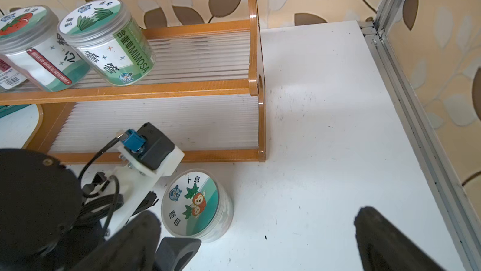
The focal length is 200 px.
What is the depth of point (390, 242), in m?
0.071
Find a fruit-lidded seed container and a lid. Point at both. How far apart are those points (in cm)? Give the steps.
Fruit-lidded seed container: at (23, 37), depth ≈ 25.6 cm
Lid: at (191, 196), depth ≈ 27.8 cm
Gap across the image ≈ 28.4 cm
Depth gap = 27.8 - 25.6 = 2.2 cm
Straight-line distance = √(gap across the image² + depth gap²) = √(28.4² + 2.2²) = 28.5 cm
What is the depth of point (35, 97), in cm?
30.9
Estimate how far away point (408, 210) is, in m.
0.317
